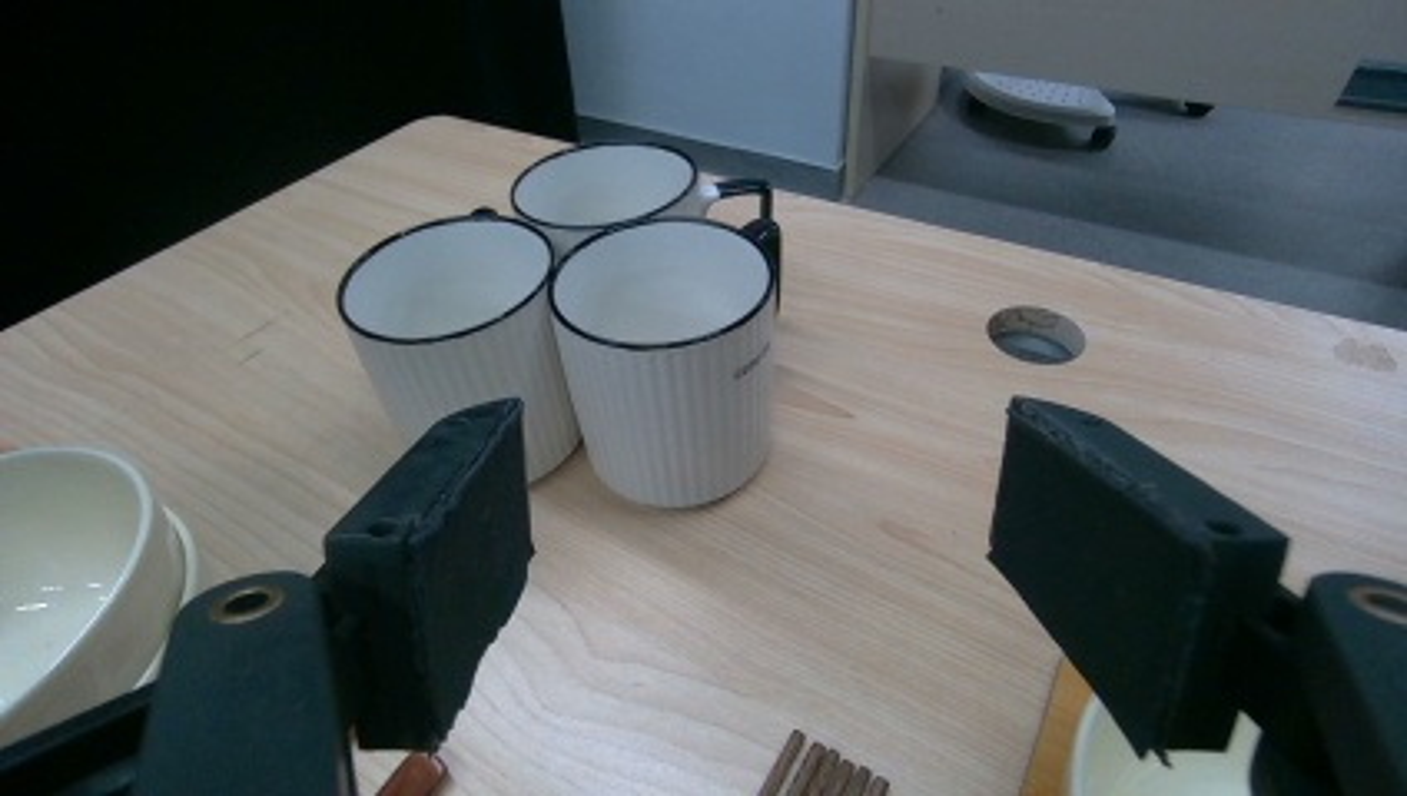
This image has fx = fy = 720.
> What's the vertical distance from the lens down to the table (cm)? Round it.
It's 25 centimetres up.
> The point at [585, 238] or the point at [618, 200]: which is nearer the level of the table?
The point at [618, 200] is lower.
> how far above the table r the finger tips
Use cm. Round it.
The tips are 17 centimetres up.
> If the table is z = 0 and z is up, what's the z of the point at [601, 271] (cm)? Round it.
Its height is 8 centimetres.
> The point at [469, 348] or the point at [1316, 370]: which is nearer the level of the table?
It's the point at [1316, 370].
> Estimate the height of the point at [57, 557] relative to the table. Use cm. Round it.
Its height is 5 centimetres.
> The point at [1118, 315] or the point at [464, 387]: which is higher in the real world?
The point at [464, 387] is higher.
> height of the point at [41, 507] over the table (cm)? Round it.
Its height is 7 centimetres.
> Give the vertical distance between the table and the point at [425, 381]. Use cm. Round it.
Its height is 8 centimetres.
